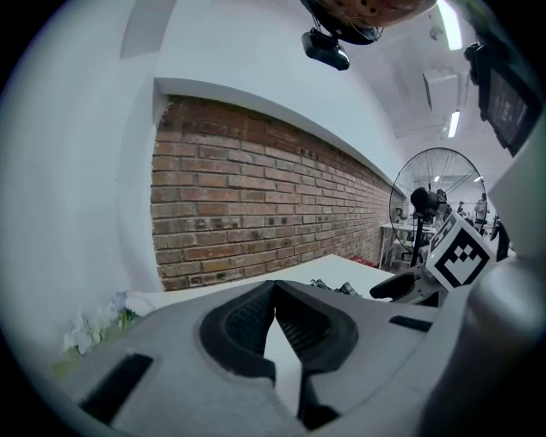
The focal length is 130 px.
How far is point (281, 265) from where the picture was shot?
2.252 ft

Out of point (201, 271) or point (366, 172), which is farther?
point (366, 172)

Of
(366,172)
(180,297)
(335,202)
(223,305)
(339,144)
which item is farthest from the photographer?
(366,172)

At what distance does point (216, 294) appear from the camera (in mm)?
81

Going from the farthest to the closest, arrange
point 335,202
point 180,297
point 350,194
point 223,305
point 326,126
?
point 350,194 → point 335,202 → point 326,126 → point 180,297 → point 223,305

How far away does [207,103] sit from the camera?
0.422 meters

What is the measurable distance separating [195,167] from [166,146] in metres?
0.145

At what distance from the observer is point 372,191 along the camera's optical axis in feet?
4.476

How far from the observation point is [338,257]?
0.540 metres

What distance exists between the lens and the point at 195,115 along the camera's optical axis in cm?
40.9

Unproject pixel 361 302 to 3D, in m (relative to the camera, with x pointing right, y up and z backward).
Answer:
(0.054, -0.052, -0.062)

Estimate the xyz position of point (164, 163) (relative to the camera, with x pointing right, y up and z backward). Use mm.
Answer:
(-405, 204, -378)

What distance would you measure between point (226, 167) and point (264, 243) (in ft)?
1.271

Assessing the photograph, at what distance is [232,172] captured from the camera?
0.519 metres

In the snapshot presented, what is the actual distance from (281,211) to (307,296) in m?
0.591

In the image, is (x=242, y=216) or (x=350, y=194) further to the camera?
(x=350, y=194)

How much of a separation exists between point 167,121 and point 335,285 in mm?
836

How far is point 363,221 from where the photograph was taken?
1235 mm

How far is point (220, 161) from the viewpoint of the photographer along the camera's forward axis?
489mm

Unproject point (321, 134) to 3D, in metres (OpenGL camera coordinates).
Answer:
(0.289, 0.501, -0.663)

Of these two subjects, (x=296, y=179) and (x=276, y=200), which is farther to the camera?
(x=296, y=179)

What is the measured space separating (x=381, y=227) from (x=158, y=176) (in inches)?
98.17

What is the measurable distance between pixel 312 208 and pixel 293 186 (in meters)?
0.193
